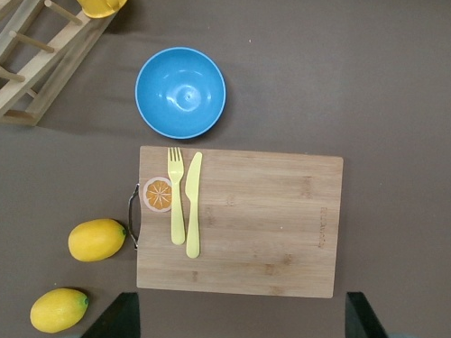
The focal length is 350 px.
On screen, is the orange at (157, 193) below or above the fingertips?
In the image, the orange at (157, 193) is above the fingertips.
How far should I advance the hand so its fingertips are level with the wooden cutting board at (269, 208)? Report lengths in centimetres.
Estimated 40.5 cm.
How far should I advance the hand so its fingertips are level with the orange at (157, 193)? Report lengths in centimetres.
Estimated 40.0 cm.
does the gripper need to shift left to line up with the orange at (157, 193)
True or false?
True.
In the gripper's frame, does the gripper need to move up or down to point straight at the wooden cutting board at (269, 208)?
Shift down.
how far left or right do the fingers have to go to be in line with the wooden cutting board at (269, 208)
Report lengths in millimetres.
16 mm to the right, roughly.
